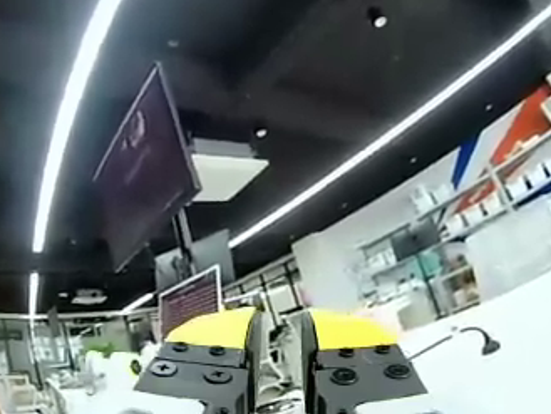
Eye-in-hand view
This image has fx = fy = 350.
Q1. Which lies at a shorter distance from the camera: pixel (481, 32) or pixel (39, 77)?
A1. Pixel (39, 77)

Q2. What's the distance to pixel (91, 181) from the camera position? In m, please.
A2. 3.90 meters

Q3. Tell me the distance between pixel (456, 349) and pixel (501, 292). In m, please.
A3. 0.72 meters

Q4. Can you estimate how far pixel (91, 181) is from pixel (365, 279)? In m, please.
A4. 4.70 meters

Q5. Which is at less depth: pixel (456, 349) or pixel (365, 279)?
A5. Pixel (456, 349)

